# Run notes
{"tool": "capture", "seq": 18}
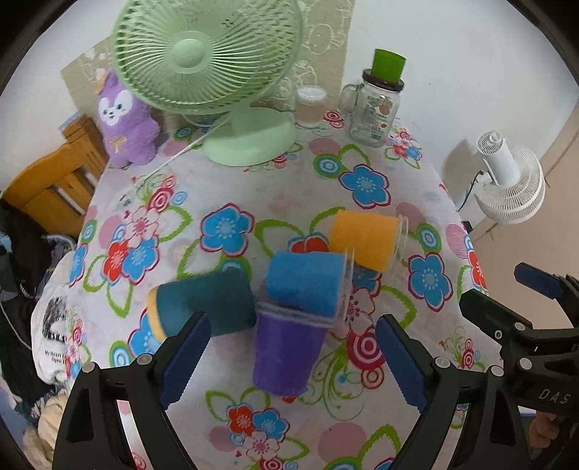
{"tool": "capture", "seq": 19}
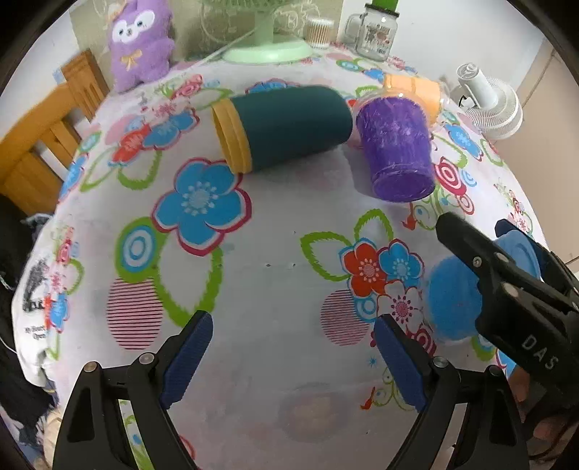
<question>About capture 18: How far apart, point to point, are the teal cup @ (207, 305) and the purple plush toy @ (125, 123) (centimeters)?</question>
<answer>36.5 centimetres.</answer>
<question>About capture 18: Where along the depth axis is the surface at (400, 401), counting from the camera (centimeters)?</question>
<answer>19.9 centimetres.</answer>
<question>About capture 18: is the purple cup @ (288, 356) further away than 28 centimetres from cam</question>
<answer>No.</answer>
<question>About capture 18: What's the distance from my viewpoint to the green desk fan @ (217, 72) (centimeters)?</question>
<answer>16.3 centimetres.</answer>
